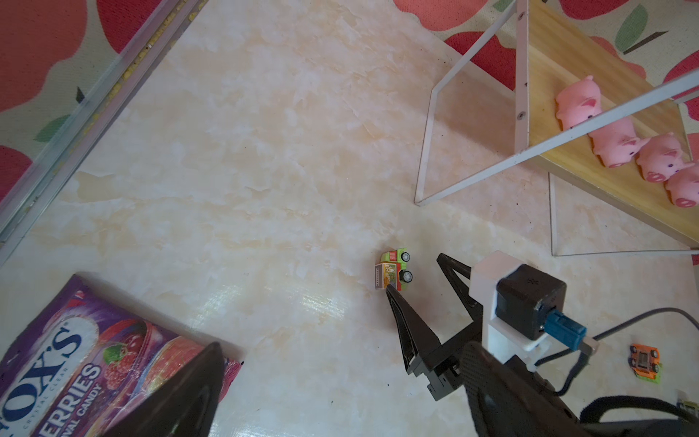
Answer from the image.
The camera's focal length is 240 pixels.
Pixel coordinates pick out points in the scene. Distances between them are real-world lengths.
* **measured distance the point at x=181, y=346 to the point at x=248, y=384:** 74mm
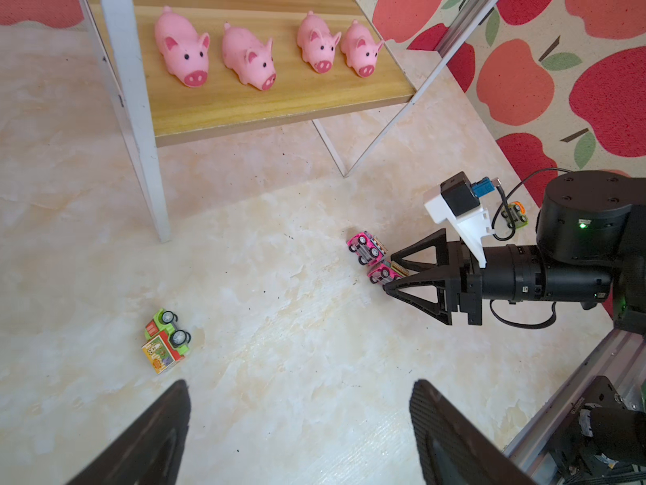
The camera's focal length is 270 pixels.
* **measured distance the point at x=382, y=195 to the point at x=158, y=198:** 343mm
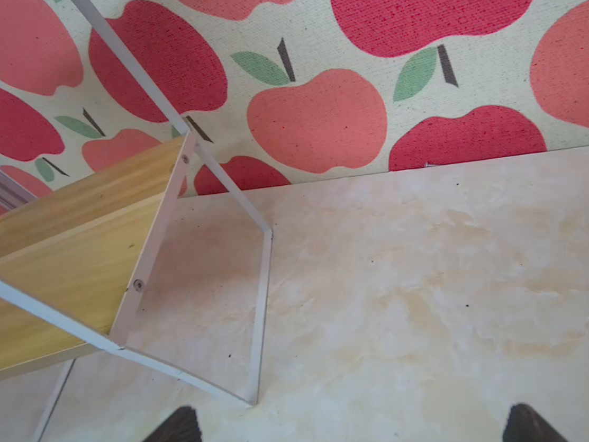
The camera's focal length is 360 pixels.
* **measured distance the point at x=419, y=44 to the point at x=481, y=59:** 64mm
